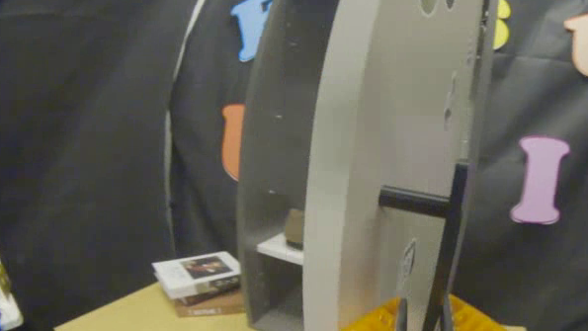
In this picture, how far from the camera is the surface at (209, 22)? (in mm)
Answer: 1289 mm
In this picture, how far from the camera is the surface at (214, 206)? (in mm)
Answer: 1245 mm
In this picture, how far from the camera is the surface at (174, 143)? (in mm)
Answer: 1344 mm
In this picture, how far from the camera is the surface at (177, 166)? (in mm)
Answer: 1353 mm
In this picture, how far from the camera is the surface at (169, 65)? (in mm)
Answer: 1270 mm
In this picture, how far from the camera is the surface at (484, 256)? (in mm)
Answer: 844 mm
